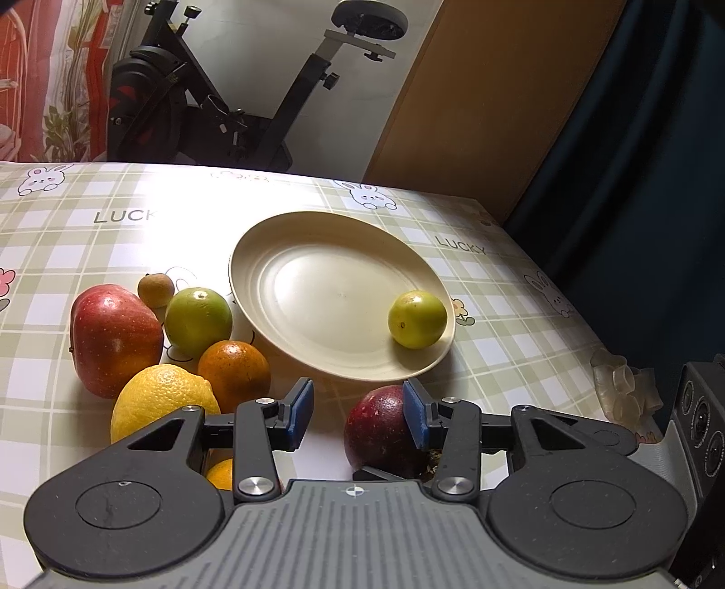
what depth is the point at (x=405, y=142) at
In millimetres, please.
around 598 millimetres
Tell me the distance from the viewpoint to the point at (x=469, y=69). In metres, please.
around 0.479 metres
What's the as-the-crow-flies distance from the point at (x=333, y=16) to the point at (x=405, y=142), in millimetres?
around 415 millimetres
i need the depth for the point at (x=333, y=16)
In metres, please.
around 0.600 metres
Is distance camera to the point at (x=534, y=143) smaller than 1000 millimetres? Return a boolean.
true
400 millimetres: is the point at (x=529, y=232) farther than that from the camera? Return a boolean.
true
